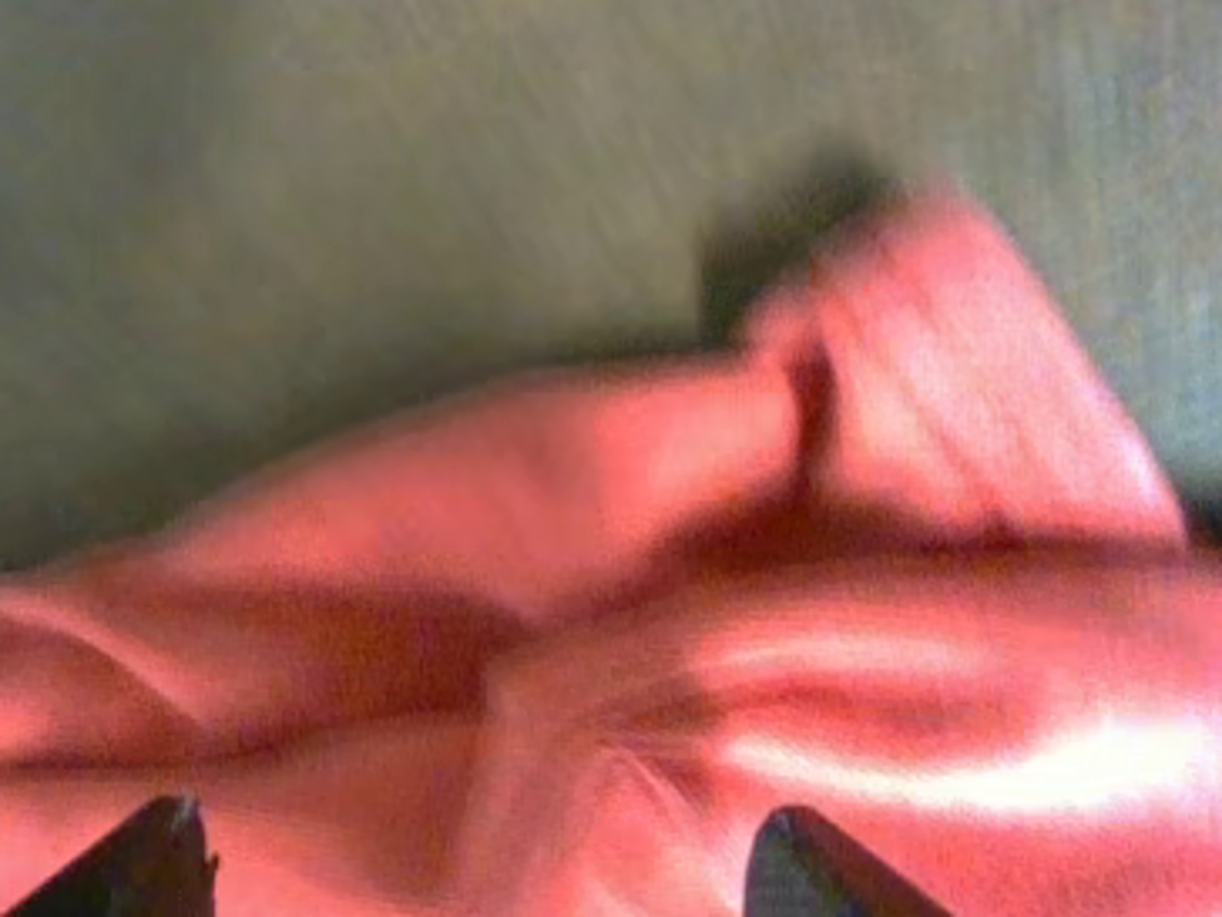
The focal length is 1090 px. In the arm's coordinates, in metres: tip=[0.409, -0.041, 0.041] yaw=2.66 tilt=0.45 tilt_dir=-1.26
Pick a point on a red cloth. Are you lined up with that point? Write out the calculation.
Red cloth: pixel (656, 599)
Where the gripper would land: (572, 724)
Error right in the picture ≈ 0.007 m
Error up in the picture ≈ 0.014 m
Picture right, in the arm's axes = (cos(yaw), sin(yaw)) = (cos(2.66), sin(2.66)) = (-0.886, 0.463)
Picture up, in the arm's axes = (-sin(yaw), cos(yaw)) = (-0.463, -0.886)
Move = error right × picture right + error up × picture up = 0.007 × (-0.886, 0.463) + 0.014 × (-0.463, -0.886) = (-0.013, -0.009) m
New position = tip + move = (0.409, -0.041) + (-0.013, -0.009) = (0.396, -0.050) m
Length of the move = √((-0.013)² + (-0.009)²) = 0.016 m
Lined up (within 0.02 m)? 0.016 < 0.02, so yes
